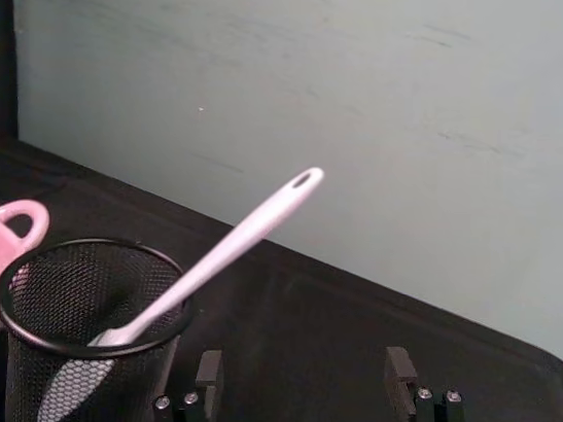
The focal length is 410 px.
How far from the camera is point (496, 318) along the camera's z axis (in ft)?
2.559

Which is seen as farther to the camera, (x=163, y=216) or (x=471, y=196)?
(x=471, y=196)

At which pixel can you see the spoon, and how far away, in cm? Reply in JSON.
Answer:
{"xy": [241, 235], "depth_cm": 19.7}

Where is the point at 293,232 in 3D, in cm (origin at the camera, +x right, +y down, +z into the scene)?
(2.5, 4.2, 81.8)

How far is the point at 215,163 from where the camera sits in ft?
2.633

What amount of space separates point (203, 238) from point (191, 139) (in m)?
0.400

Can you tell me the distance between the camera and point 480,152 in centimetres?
67.3

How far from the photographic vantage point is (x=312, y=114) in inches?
28.37

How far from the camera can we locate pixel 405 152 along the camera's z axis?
0.705 m

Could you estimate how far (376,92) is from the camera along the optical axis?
0.679 metres

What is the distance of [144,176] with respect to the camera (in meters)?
0.854

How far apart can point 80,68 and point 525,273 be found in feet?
3.059

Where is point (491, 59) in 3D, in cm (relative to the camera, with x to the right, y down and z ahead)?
(32.1, -23.2, 61.9)

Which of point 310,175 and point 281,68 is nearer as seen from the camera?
point 310,175

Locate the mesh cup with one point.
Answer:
(20,367)

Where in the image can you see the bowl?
(20, 217)

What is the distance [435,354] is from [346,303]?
0.096 metres

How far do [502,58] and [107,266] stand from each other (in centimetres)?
63.8

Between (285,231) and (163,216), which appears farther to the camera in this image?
(285,231)

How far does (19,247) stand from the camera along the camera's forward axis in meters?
0.261
